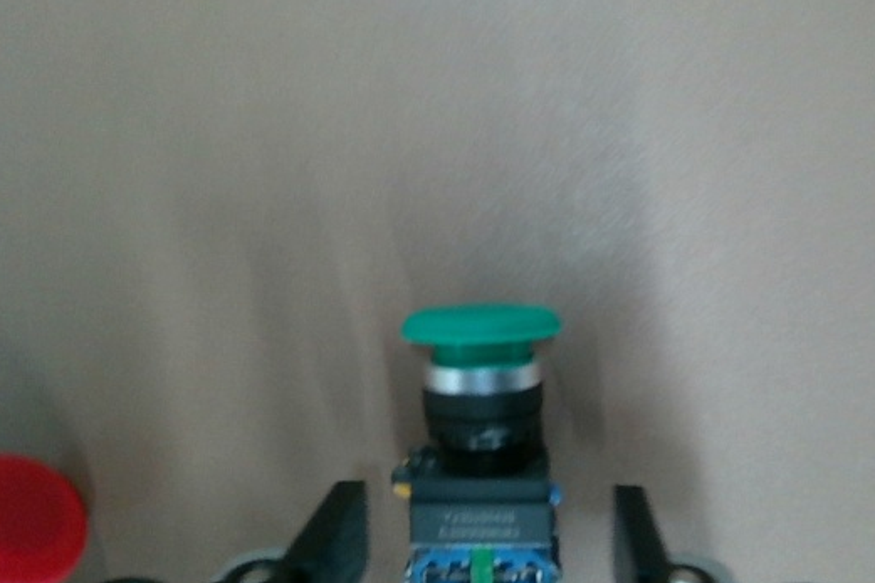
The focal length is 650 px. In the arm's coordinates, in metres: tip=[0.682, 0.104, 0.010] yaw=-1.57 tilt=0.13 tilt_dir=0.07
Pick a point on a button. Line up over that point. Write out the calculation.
Button: at (479, 508)
Spot straight below the gripper: (493, 518)
Offset right in the image ~ -0.002 m
Offset up in the image ~ 0.008 m
Image right, in the arm's axes = (cos(yaw), sin(yaw)) = (cos(-1.57), sin(-1.57)) = (0.001, -1.000)
Image up, in the arm's axes = (-sin(yaw), cos(yaw)) = (1.000, 0.001)
Move = offset right * image right + offset up * image up = -0.002 * (0.001, -1.000) + 0.008 * (1.000, 0.001) = (0.008, 0.002) m
Target = tip + move = (0.682, 0.104) + (0.008, 0.002) = (0.690, 0.106) m
Length of the move = sqrt(0.008**2 + 0.002**2) = 0.008 m
Already lined up (within 0.02 m)? 0.008 < 0.02, so yes
